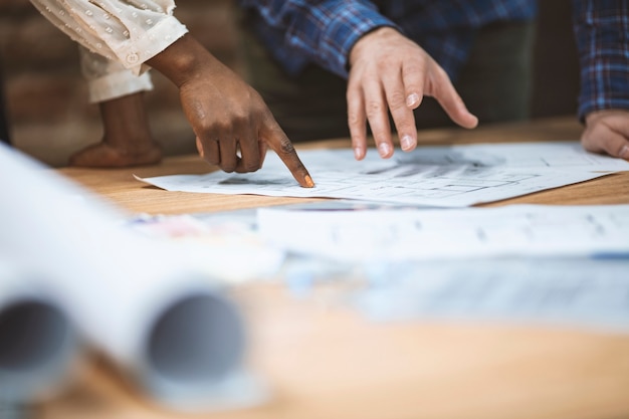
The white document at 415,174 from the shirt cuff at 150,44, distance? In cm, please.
About 36 cm, straight-line.
